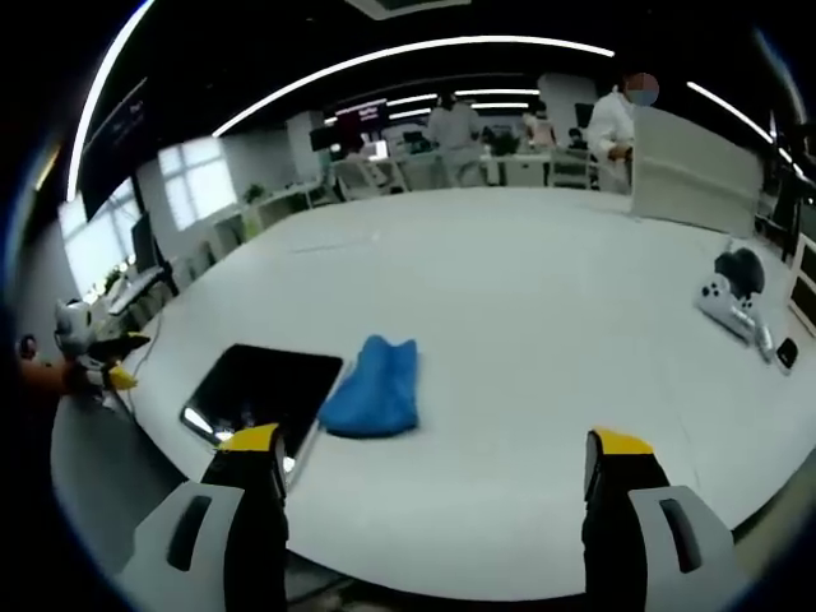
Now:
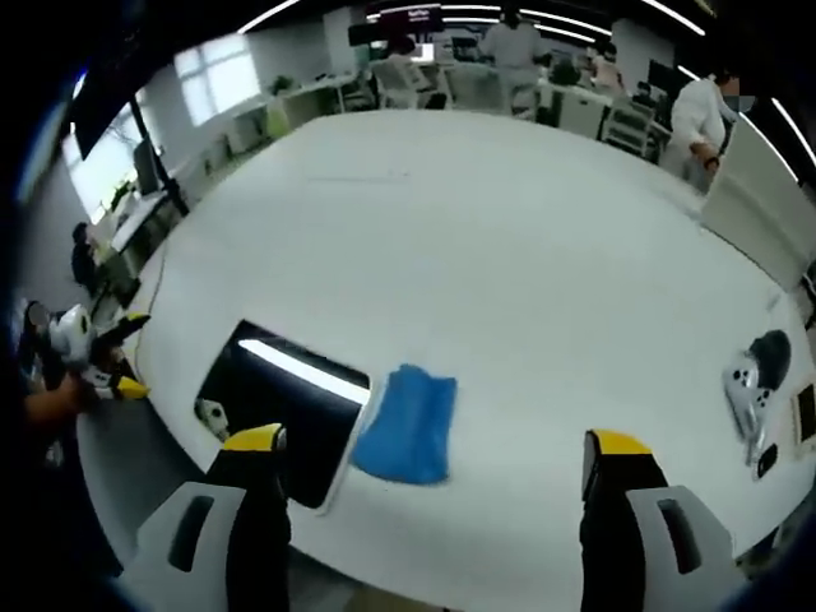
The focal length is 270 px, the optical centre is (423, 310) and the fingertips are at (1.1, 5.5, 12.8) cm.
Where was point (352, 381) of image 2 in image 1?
[326, 366]
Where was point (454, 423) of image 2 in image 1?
[421, 380]
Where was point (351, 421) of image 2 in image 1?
[322, 396]
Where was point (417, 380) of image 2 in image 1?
[379, 343]
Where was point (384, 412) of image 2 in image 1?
[351, 379]
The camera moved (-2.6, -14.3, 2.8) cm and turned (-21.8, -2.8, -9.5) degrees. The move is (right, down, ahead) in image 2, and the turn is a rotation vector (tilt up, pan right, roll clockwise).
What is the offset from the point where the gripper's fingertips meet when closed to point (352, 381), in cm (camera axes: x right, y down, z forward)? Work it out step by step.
Match in image 1: (326, 366)
Lens distortion: small
With the camera's turn undone = (326, 366) rotated by (21.8, 2.8, 9.5) degrees = (341, 247)
Parallax in y = 247 - 381 = -134 px
Pixels from centre = 247 - 310 = -63 px
Depth = (focal length × move down - pixels from centre × move ahead) / parallax = (270 × (-14.3) - (-63) × 2.8) / (-134) = (-3861 - (-176.4)) / (-134) = -3684.6 / (-134) = 27.5 cm
Right of the camera ≈ -7.6 cm
Down from the camera ≈ 7.6 cm
Offset = (right, down, depth) - fingertips = (-7.6, 7.6, 27.5) - (1.1, 5.5, 12.8) = (-8.7, 2.1, 14.7) cm
Between the fingers? no
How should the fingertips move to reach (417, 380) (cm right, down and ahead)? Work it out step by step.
Match in image 1: (379, 343)
Lens distortion: small
With the camera's turn undone = (379, 343) rotated by (21.8, 2.8, 9.5) degrees = (395, 232)
Parallax in y = 232 - 380 = -148 px
Pixels from centre = 232 - 310 = -78 px
Depth = (focal length × move down - pixels from centre × move ahead) / parallax = (270 × (-14.3) - (-78) × 2.8) / (-148) = (-3861 - (-218.4)) / (-148) = -3642.6 / (-148) = 24.6 cm
Right of the camera = (x - centre x) × depth / focal length = (417 - 423) × 24.6 / 270 = -0.5 cm
Down from the camera = (y - centre y) × depth / focal length = (380 - 310) × 24.6 / 270 = 6.4 cm
Offset = (right, down, depth) - fingertips = (-0.5, 6.4, 24.6) - (1.1, 5.5, 12.8) = (-1.6, 0.9, 11.8) cm
Between the fingers? no
